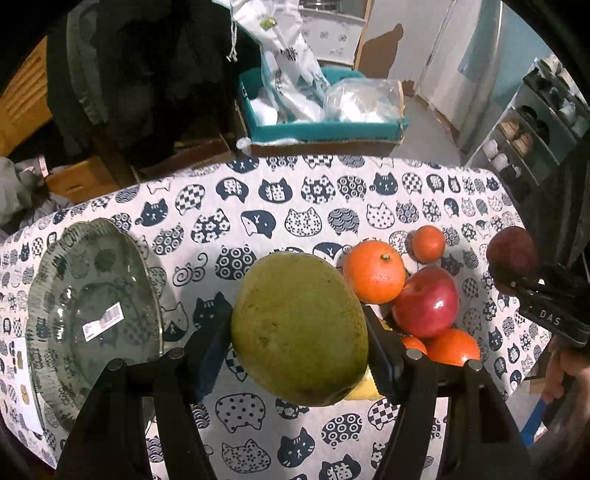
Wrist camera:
1. The spot at pixel column 342, row 287 — depth? Give it in mm. Digits only.
95
2. What is the depth value of the spot at pixel column 322, row 61? Give it in mm. Digits only.
481
3. Is the spot at pixel column 374, row 197 in front of the spot at pixel column 275, row 340, as seen from the camera? (Y/N)
N
4. From where this photo was taken, how far away is the spot at pixel column 472, row 236? Give it in mm. Digits only.
288
5. The spot at pixel column 388, row 103 — depth? Give it in mm. Digits only.
387
6. Between the spot at pixel column 472, row 236 and the spot at pixel column 315, row 386, how far is it? Give it in mm. Digits only.
364
7. Tell me the distance between the camera and the spot at pixel column 315, row 386. Give it in mm. Digits only.
75
8. Give me the direct distance from the spot at pixel column 388, row 103 to the spot at pixel column 342, row 287. Give it in mm. Digits only.
479
